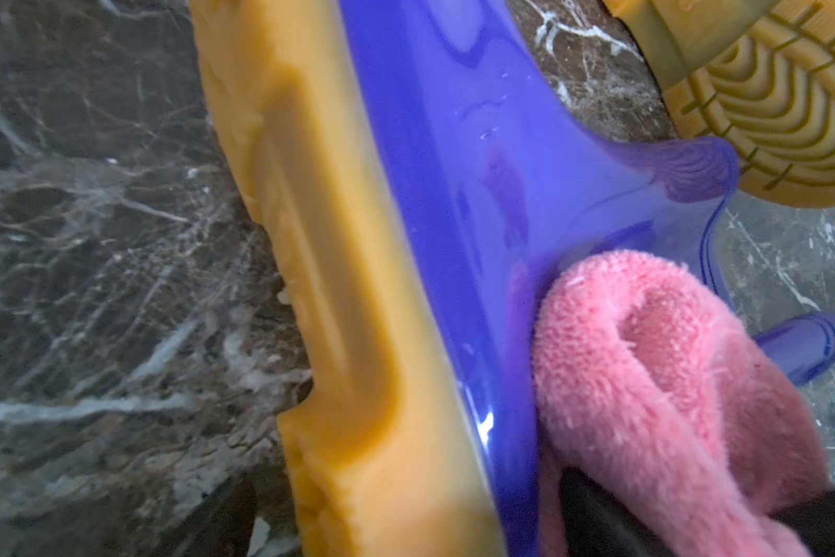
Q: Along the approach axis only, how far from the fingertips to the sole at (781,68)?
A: 16 centimetres along the approach axis.
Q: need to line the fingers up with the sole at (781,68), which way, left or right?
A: My answer: right.
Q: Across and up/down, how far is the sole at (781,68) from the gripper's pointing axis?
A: Go 21 centimetres to the right and 10 centimetres up.
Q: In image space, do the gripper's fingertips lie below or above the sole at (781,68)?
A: In the 2D image, the gripper's fingertips are below the sole at (781,68).
